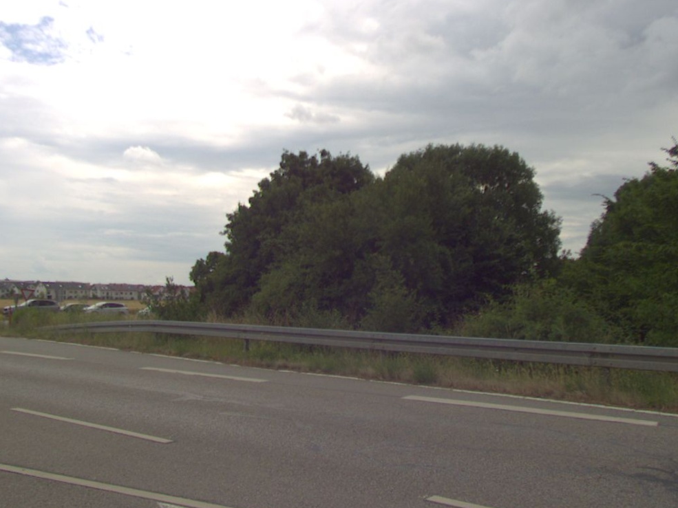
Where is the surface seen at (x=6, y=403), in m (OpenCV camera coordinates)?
(-4.52, 1.97, 8.91)

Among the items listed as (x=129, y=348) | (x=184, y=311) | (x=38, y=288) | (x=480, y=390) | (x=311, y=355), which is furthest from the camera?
(x=38, y=288)

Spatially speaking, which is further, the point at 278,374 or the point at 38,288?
the point at 38,288

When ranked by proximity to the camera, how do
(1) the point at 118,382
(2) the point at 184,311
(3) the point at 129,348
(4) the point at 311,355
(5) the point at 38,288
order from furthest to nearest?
(5) the point at 38,288 → (2) the point at 184,311 → (3) the point at 129,348 → (4) the point at 311,355 → (1) the point at 118,382

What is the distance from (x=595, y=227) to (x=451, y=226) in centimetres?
1598

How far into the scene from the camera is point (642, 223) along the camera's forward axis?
19753 mm

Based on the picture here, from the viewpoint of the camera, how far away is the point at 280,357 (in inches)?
574

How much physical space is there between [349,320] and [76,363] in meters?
8.77

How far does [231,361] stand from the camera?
47.0ft

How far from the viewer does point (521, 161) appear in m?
35.2

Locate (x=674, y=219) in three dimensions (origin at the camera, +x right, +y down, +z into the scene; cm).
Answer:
(756, -73, 1633)

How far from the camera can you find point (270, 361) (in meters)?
13.8

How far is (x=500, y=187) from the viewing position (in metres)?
33.0

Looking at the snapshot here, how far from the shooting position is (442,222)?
2335cm

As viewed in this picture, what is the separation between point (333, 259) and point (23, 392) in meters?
12.0

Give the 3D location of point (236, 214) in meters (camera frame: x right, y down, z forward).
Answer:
(-5.70, -2.09, 37.56)

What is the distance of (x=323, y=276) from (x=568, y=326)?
10895mm

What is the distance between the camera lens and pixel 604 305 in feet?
55.4

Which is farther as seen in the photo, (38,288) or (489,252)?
(38,288)

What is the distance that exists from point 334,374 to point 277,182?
25.3 m

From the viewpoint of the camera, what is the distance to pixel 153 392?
988 centimetres

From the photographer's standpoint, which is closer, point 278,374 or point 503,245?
point 278,374

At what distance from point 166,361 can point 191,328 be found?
1951 mm
